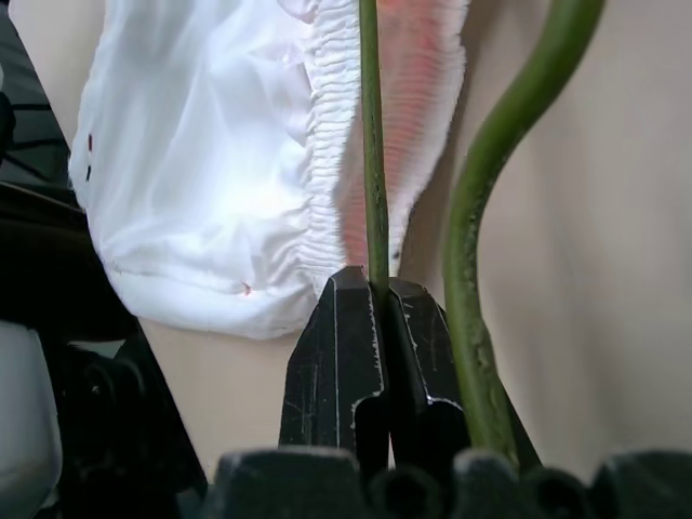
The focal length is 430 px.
ok so point (371,331) and point (575,328), which one is further away from the camera in this shot
Answer: point (575,328)
depth from camera for point (371,361)
Report lengths in inches.
Answer: 2.4 inches
distance from point (371,331) to point (575,328) in inches?
Answer: 3.6 inches
Compute the depth of point (583,293) in camera coordinates. Report lengths in inches.
Answer: 5.1 inches
Tell me the distance from the camera to point (591,149). Report lengths in inches.
Answer: 5.1 inches
Tell me the distance from the viewpoint to point (323,327). Report lengths in inches.
Answer: 2.7 inches
What's the camera depth reading for point (343,367) in inches?
Answer: 2.4 inches
Checking: how far is point (583,293) from point (591,149) in inches?
Answer: 1.7 inches
